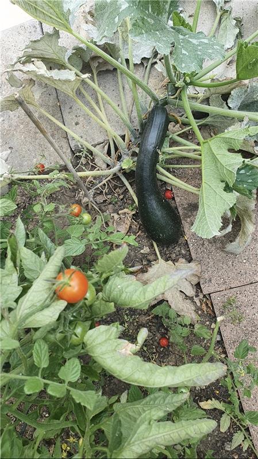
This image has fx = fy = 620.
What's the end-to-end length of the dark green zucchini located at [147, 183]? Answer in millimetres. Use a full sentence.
The span of the dark green zucchini located at [147, 183] along its longest direction is 293mm.

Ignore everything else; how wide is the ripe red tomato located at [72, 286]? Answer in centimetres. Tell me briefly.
The ripe red tomato located at [72, 286] is roughly 5.0cm across.

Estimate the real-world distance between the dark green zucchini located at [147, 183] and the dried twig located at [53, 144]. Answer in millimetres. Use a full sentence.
The segment joining the dark green zucchini located at [147, 183] and the dried twig located at [53, 144] has a length of 237mm.

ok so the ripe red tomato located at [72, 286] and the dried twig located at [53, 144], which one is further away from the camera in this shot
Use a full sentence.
Of the ripe red tomato located at [72, 286] and the dried twig located at [53, 144], the more distant from the viewpoint is the dried twig.

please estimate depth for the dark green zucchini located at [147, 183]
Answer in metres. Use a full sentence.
Looking through the camera, the dark green zucchini located at [147, 183] is about 1.333m away.

